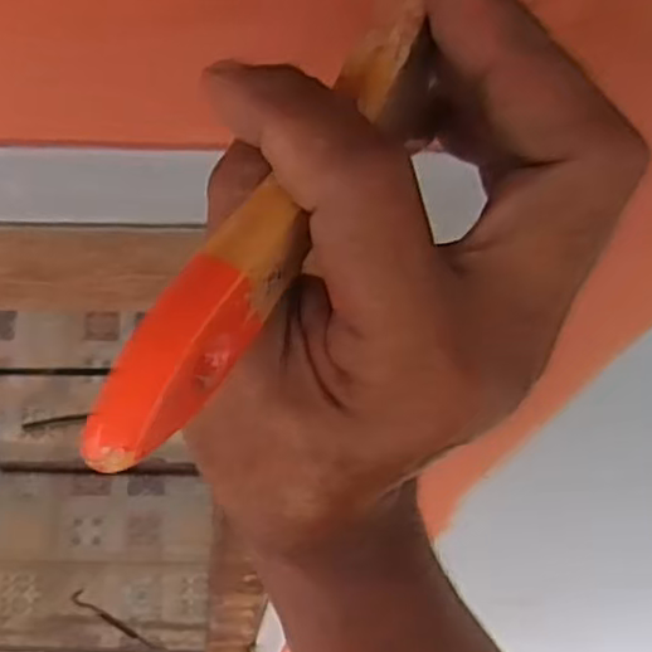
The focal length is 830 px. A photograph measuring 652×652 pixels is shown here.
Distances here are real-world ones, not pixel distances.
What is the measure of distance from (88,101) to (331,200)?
0.490 ft

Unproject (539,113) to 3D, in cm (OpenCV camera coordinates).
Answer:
(4.2, -4.2, 18.2)

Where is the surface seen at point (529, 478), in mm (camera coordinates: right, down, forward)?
(579, 452, 2527)

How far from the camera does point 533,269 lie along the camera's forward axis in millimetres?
185

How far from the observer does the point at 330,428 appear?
0.187 m

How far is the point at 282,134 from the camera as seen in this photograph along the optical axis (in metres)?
0.174

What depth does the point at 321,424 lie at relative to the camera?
0.188 meters

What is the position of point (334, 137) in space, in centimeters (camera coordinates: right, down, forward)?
(0.1, -3.7, 17.1)

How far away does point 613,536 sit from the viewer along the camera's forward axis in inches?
95.12

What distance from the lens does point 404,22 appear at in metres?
0.197

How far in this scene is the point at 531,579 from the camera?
2562 mm

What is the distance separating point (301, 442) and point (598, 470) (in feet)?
7.761

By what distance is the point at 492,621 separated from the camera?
2.599 metres

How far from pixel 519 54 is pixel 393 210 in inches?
1.64

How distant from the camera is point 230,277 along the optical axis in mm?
167

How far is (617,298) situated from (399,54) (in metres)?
0.270
